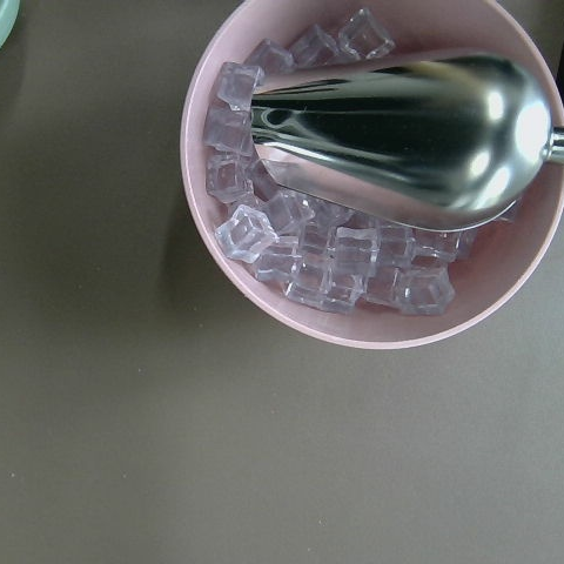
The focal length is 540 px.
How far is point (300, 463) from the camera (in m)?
0.362
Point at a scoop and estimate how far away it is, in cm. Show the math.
Pixel: (430, 140)
Endpoints: (439, 52), (439, 229)
Apparent size = 229 - 52 = 177 px
Actual size ≈ 8.8 cm
Depth = focal length × actual size / apparent size = 540 × 8.8 / 177 = 26.8 cm
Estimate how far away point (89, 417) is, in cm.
35.2
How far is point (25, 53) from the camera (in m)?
0.355
